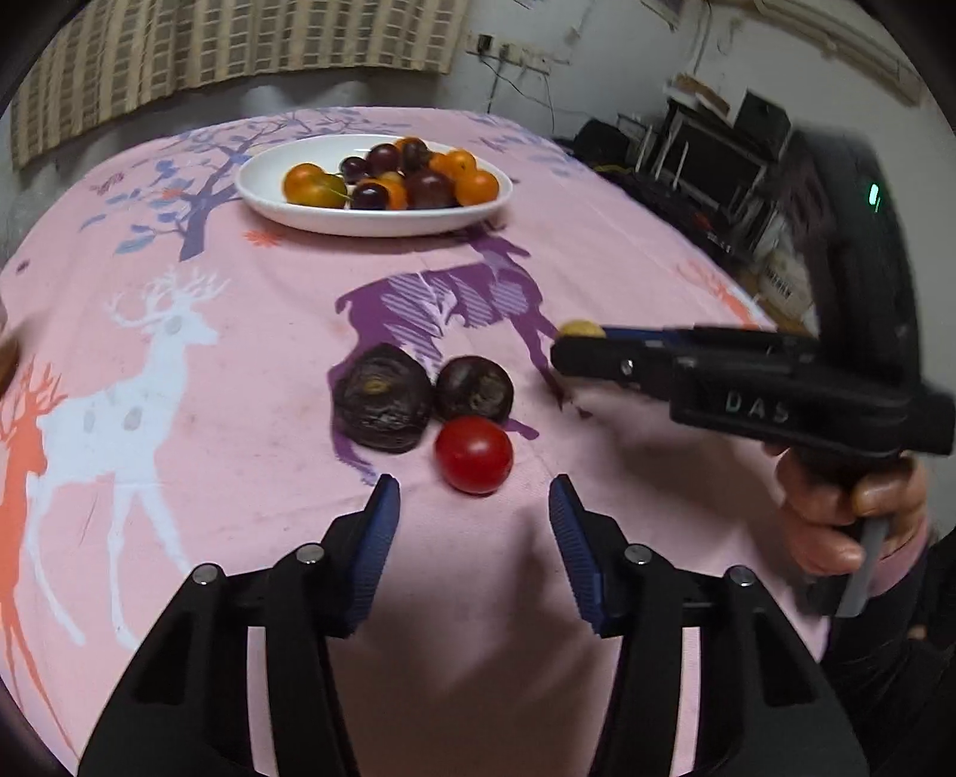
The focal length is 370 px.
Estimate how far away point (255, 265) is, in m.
0.201
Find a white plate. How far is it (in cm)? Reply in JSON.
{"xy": [260, 176], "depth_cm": 25.5}
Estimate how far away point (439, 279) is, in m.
0.229
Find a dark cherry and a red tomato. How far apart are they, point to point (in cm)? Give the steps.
Dark cherry: at (370, 195), depth ~ 20.4 cm
Red tomato: at (472, 449), depth ~ 13.3 cm
Difference in the image plane ~ 16.0 cm
Depth difference = 20.4 - 13.3 = 7.1 cm
Total distance = sqrt(difference in the image plane**2 + depth difference**2) = sqrt(16.0**2 + 7.1**2) = 17.5 cm
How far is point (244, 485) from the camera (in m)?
0.122
